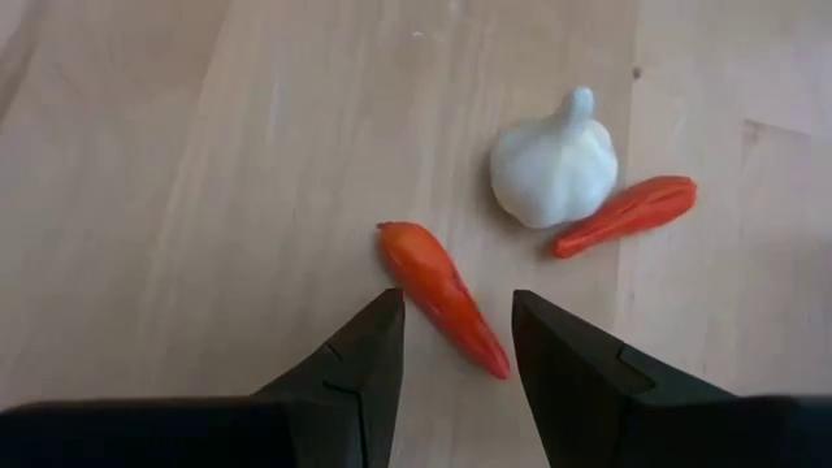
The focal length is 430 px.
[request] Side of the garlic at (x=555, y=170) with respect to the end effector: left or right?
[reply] right
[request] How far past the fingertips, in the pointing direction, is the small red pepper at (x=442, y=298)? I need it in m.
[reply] 0.008 m
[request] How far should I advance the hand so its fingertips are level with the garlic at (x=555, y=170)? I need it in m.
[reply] 0.016 m
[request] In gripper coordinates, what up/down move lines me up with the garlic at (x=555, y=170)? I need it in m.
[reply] 0.032 m up
